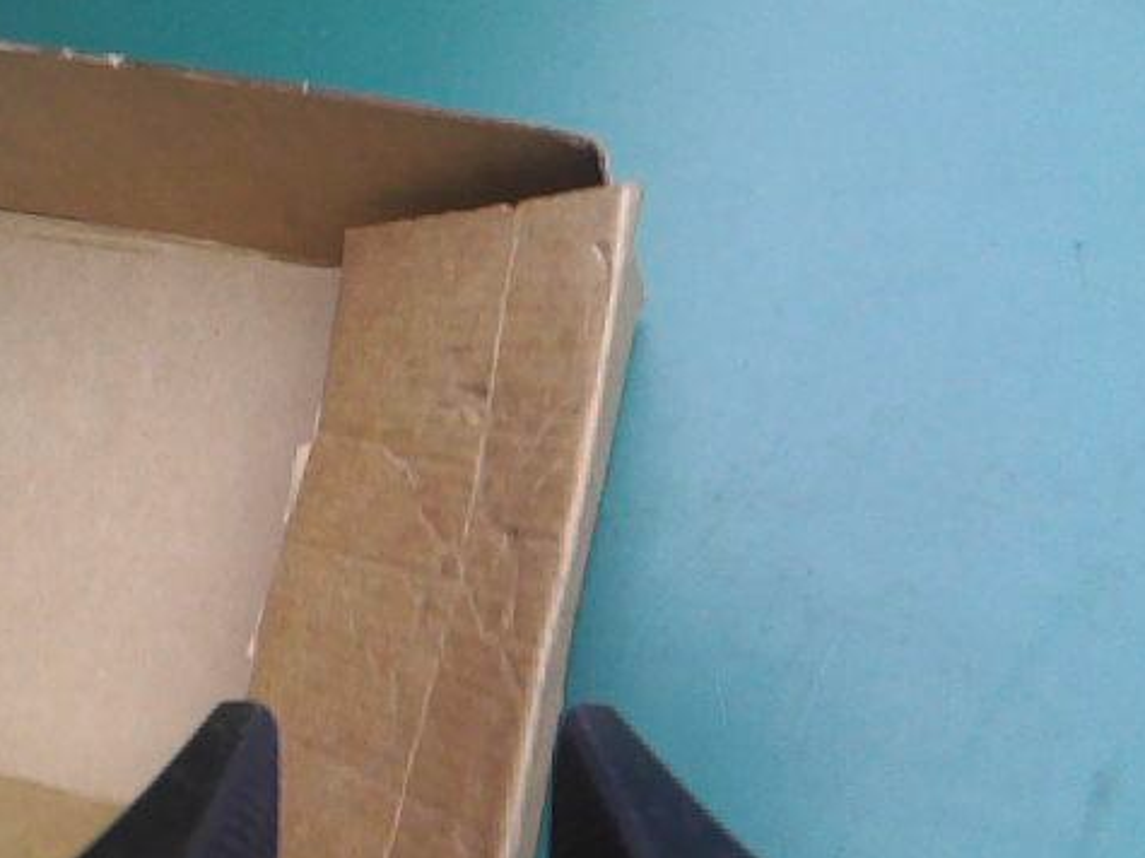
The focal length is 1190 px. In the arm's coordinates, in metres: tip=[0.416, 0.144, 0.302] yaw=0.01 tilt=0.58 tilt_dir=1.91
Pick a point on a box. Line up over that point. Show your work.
Box: pixel (39, 437)
Where the gripper would land: (522, 747)
Gap right in the image ≈ -0.159 m
Gap up in the image ≈ 0.086 m
Image right, in the arm's axes = (cos(yaw), sin(yaw)) = (cos(0.01), sin(0.01)) = (1.000, 0.010)
Image up, in the arm's axes = (-sin(yaw), cos(yaw)) = (-0.010, 1.000)
Move = gap right * image right + gap up * image up = -0.159 * (1.000, 0.010) + 0.086 * (-0.010, 1.000) = (-0.160, 0.084) m
Target = tip + move = (0.416, 0.144) + (-0.160, 0.084) = (0.256, 0.228) m
Distance to move = sqrt((-0.160)^2 + 0.084^2) = 0.181 m
Lined up to begin with (within 0.02 m)? 0.181 >= 0.02, so no
